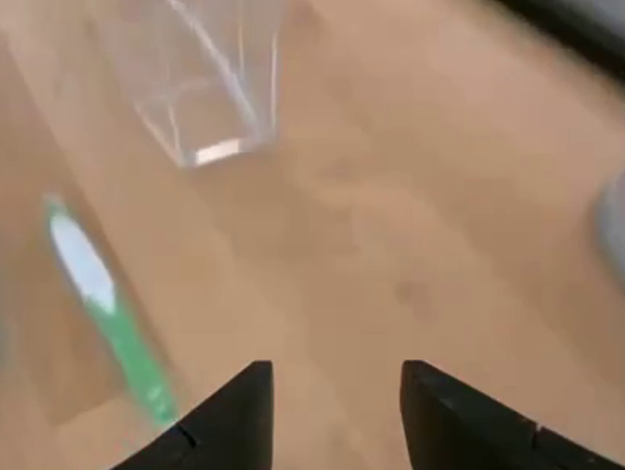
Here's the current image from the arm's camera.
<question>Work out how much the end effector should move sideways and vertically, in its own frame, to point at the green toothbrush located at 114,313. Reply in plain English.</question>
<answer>Move the gripper 0.08 meters to the left and 0.03 meters down.</answer>
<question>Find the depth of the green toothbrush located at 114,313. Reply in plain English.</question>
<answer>It's roughly 0.21 meters from the lens.</answer>
